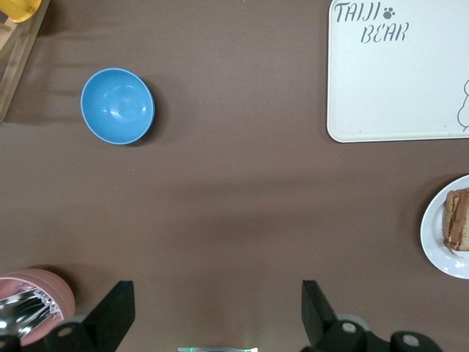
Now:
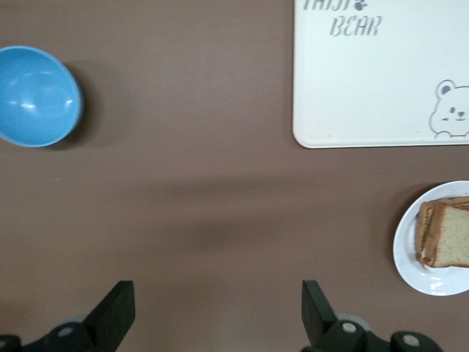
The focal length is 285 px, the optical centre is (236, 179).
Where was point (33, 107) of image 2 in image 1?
[119, 113]
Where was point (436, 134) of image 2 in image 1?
[464, 128]
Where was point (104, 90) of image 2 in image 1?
[170, 98]
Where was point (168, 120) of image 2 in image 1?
[221, 121]
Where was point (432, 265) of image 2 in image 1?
[457, 248]
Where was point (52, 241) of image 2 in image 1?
[129, 219]
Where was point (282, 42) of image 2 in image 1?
[317, 51]
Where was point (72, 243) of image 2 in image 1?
[144, 221]
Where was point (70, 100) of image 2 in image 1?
[145, 107]
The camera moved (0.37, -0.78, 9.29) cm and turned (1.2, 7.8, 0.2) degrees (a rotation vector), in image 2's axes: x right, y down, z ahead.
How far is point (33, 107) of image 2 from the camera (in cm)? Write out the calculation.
Same point in image 1: (119, 113)
Lens distortion: small
Without the rotation = (119, 113) rotated by (-1.2, -7.8, -0.2) degrees = (71, 115)
Shift in x = 71 − 33 = 38 px
Pixels from centre = 71 − 236 = -165 px
Depth = (focal length × move right − pixels from centre × move ahead) ÷ shift = (285 × 0.37 − (-165) × 9.29) ÷ 38 = (105.45 − (-1532.85)) ÷ 38 = 1638.3 ÷ 38 = 43.1 cm
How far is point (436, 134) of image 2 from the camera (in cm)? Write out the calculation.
Same point in image 1: (464, 128)
Lens distortion: small
Without the rotation = (464, 128) rotated by (-1.2, -7.8, -0.2) degrees = (406, 138)
Shift in x = 406 − 436 = -30 px
Pixels from centre = 406 − 236 = 170 px
Depth = (focal length × move right − pixels from centre × move ahead) ÷ shift = (285 × 0.37 − 170 × 9.29) ÷ (-30) = (105.45 − 1579.3) ÷ (-30) = -1473.85 ÷ (-30) = 49.1 cm
